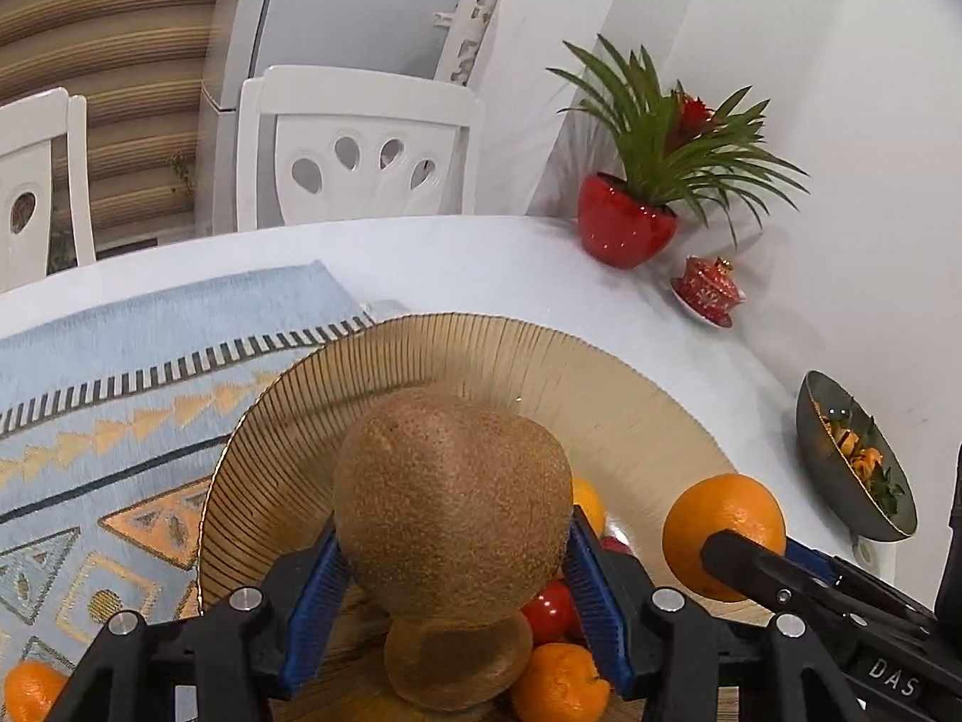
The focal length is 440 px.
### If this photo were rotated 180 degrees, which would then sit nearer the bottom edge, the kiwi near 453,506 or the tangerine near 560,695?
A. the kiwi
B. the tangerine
A

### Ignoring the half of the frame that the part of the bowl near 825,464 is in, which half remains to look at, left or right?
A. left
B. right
A

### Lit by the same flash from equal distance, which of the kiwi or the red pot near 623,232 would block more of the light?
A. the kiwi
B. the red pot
B

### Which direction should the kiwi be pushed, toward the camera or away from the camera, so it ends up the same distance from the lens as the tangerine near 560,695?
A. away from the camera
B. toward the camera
A

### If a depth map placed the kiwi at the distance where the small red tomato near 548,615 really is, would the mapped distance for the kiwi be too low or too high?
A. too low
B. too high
B

